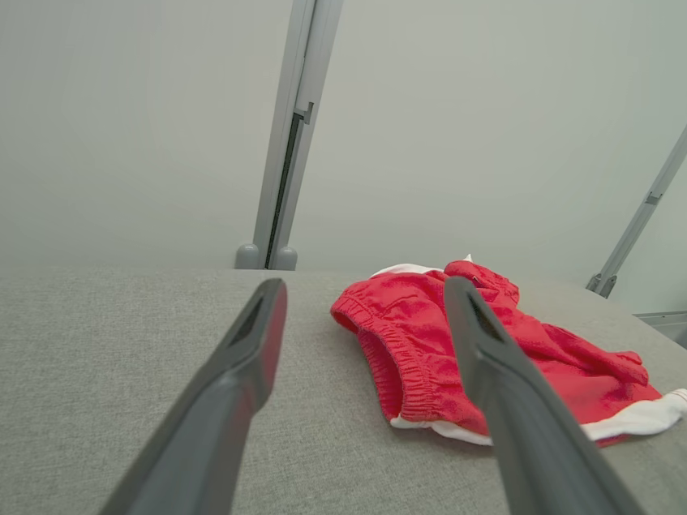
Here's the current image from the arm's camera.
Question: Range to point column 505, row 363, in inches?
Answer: about 2.9 in

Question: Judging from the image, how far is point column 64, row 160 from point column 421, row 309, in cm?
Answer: about 55.2 cm

